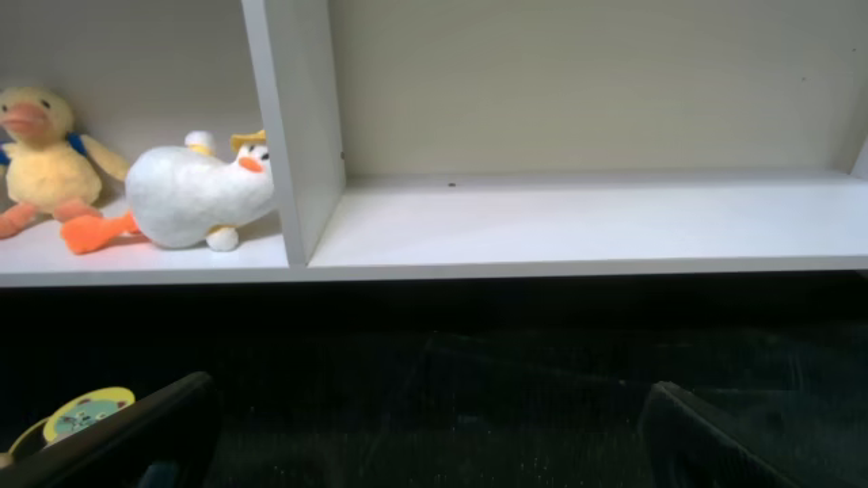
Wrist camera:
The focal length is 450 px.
Looking from the camera, where would a wedge on the white plush duck @ column 197, row 197 stop it from drifting sideways into the yellow plush duck @ column 52, row 178, right or left?
Options: left | right

left

A guess about which side of the white plush duck @ column 197, row 197 the yellow plush duck @ column 52, row 178 is on turned out correct. Which side was guessed, left or right?
Options: left | right

left

